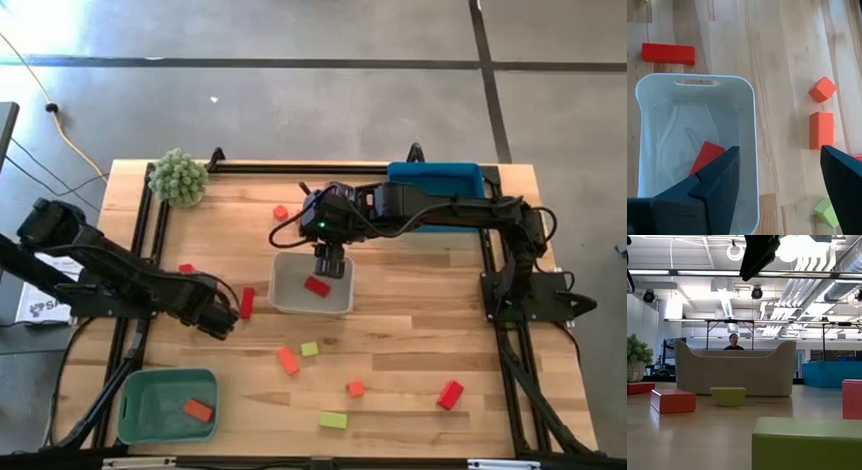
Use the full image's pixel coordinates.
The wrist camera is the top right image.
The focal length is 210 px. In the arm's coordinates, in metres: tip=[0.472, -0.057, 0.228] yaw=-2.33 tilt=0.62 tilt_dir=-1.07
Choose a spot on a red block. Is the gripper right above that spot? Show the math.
Red block: pixel (705, 156)
Going straight down, the gripper lands at: (737, 163)
Error right in the picture: about -0.048 m
Error up in the picture: about 0.008 m
Picture right, in the arm's axes = (cos(yaw), sin(yaw)) = (cos(-2.33), sin(-2.33)) = (-0.688, -0.725)
Picture up, in the arm's axes = (-sin(yaw), cos(yaw)) = (0.725, -0.688)
Move = error right * picture right + error up * picture up = -0.048 * (-0.688, -0.725) + 0.008 * (0.725, -0.688) = (0.039, 0.029) m
Goal = tip + move = (0.472, -0.057) + (0.039, 0.029) = (0.511, -0.028) m
Distance to move = sqrt(0.039^2 + 0.029^2) = 0.049 m
Lined up (within 0.02 m)? 0.049 >= 0.02, so no
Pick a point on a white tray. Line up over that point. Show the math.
White tray: pixel (739, 124)
Going straight down, the gripper lands at: (737, 163)
Error right in the picture: about 0.002 m
Error up in the picture: about 0.061 m
Picture right, in the arm's axes = (cos(yaw), sin(yaw)) = (cos(-2.33), sin(-2.33)) = (-0.688, -0.725)
Picture up, in the arm's axes = (-sin(yaw), cos(yaw)) = (0.725, -0.688)
Move = error right * picture right + error up * picture up = 0.002 * (-0.688, -0.725) + 0.061 * (0.725, -0.688) = (0.043, -0.043) m
Goal = tip + move = (0.472, -0.057) + (0.043, -0.043) = (0.515, -0.100) m
Distance to move = sqrt(0.043^2 + (-0.043)^2) = 0.061 m
Lined up already (within 0.02 m)? 0.061 >= 0.02, so no
